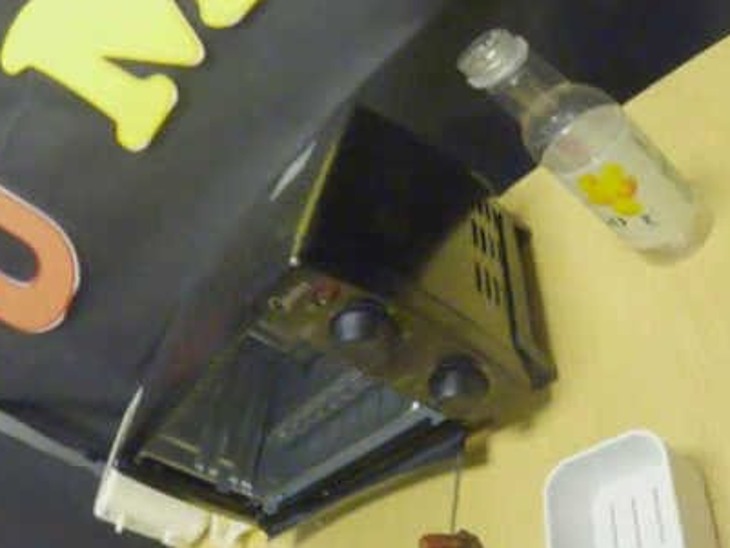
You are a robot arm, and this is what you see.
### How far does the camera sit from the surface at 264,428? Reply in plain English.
I'd say 0.537 m.

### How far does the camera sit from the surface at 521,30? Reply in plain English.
I'd say 0.524 m.

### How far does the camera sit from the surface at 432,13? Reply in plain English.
I'd say 0.531 m.

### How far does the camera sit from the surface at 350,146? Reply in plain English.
I'd say 0.373 m.

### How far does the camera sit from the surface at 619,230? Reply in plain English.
I'd say 0.306 m.

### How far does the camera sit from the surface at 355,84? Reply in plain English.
I'd say 0.596 m.

